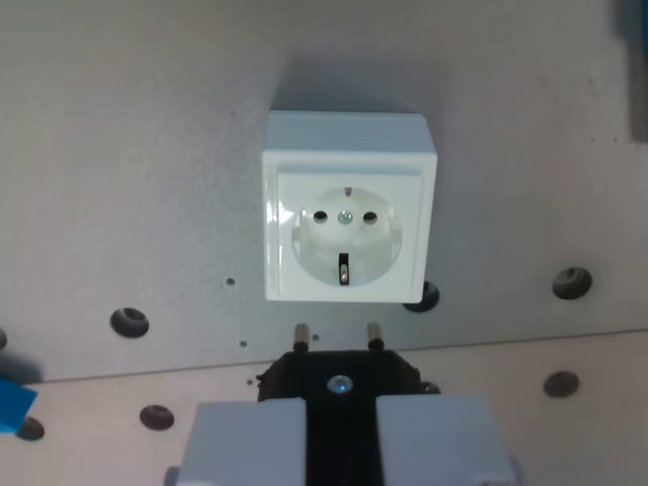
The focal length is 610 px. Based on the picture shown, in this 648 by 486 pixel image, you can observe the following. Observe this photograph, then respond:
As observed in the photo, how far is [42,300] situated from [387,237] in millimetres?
168

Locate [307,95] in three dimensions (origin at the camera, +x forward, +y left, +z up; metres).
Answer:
(0.246, 0.008, 0.061)

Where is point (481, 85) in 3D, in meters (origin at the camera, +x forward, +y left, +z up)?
(0.245, -0.061, 0.065)

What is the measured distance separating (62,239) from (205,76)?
0.327ft

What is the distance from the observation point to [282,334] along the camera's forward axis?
0.980 feet

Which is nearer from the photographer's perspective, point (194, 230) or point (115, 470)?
point (194, 230)

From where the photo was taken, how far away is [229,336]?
29.9 cm

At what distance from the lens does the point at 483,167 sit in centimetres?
26.0

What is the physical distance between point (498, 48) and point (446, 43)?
21mm

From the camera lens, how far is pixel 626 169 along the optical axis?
26.1 cm

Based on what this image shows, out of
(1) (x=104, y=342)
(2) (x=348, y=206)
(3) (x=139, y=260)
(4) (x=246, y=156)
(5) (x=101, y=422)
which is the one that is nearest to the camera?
(2) (x=348, y=206)

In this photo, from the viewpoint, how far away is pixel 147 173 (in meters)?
0.261

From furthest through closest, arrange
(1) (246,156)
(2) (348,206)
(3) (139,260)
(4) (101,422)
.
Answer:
1. (4) (101,422)
2. (3) (139,260)
3. (1) (246,156)
4. (2) (348,206)

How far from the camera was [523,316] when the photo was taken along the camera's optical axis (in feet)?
0.968

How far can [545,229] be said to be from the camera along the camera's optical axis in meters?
0.274

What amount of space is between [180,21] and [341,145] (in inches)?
3.14

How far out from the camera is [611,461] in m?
0.340

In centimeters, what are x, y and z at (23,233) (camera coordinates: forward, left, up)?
(27.3, 13.4, 0.7)

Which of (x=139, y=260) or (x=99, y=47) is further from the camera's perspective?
(x=139, y=260)

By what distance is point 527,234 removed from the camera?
275 millimetres

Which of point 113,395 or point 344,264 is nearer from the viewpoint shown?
point 344,264

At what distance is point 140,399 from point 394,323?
0.136 meters

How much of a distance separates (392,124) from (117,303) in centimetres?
15.3
